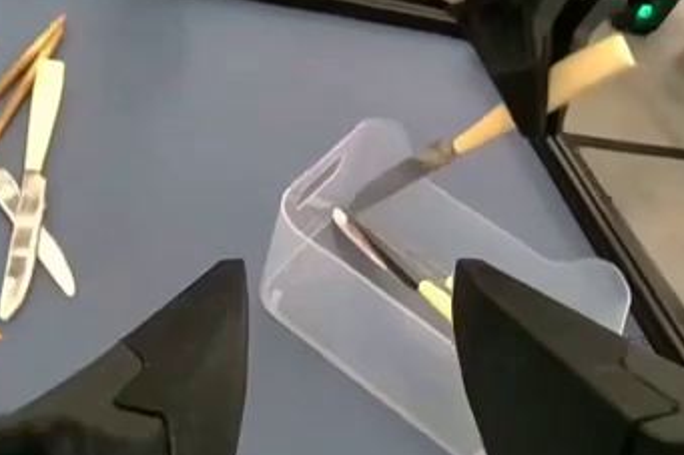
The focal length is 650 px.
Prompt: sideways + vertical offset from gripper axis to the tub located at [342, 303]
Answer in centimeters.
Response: right by 1.8; down by 13.1

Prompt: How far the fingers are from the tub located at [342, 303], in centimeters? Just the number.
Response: 25.3

